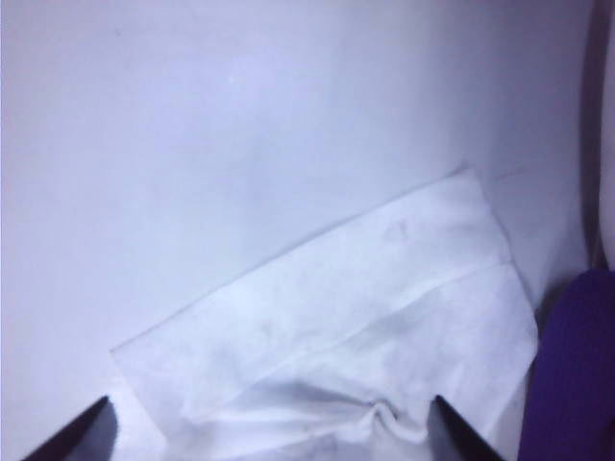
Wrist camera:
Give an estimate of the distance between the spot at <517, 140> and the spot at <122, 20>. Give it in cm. 15.3 cm.
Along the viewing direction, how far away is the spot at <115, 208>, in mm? 173 mm.
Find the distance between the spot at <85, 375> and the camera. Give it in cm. 18.2 cm.
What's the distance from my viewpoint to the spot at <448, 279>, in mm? 169 mm.
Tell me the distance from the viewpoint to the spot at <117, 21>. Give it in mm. 163 mm.
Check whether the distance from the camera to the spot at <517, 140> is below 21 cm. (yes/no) Yes.
